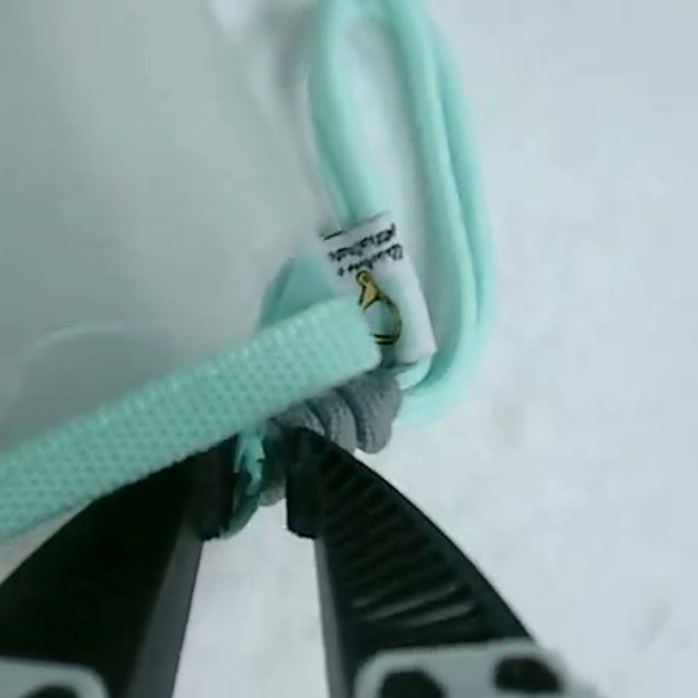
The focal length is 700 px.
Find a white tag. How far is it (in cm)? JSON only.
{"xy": [365, 256], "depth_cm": 15.9}
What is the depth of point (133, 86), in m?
0.142
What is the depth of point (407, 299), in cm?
16.0
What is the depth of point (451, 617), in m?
0.089
